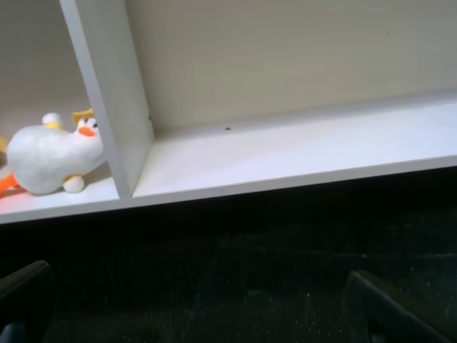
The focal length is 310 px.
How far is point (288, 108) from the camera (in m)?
0.48
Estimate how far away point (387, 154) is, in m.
0.32
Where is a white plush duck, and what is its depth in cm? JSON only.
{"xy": [53, 155], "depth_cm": 32.7}
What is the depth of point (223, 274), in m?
0.34
